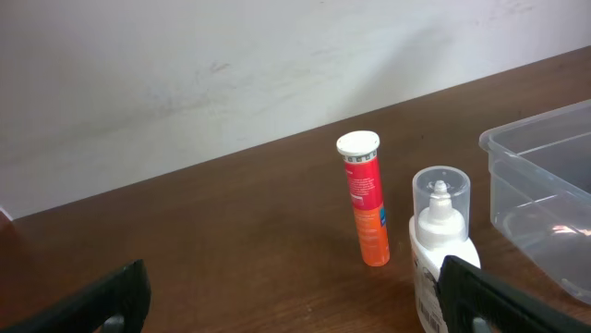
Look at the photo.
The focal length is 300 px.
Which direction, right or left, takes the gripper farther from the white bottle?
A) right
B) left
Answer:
B
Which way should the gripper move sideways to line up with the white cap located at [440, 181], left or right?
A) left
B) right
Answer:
B
